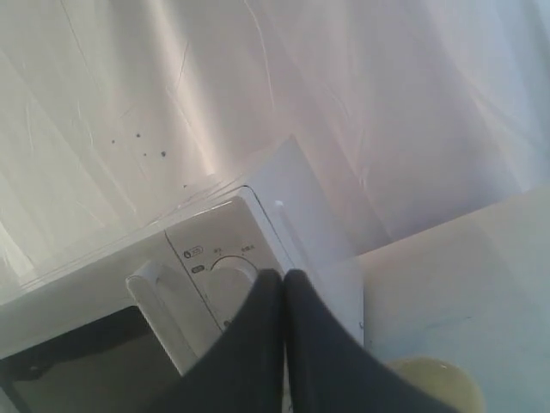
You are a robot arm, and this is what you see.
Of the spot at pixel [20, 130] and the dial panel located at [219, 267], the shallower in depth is the dial panel located at [219, 267].
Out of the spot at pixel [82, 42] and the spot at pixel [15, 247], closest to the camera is the spot at pixel [82, 42].
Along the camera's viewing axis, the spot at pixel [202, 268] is 38.1 cm out.
